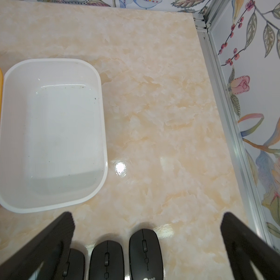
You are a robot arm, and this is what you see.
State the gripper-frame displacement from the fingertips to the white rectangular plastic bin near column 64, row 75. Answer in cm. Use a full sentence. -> Seen from the gripper's frame, the fingertips reach the white rectangular plastic bin near column 64, row 75 by moving 17.8 cm left, 4.5 cm up and 28.1 cm forward.
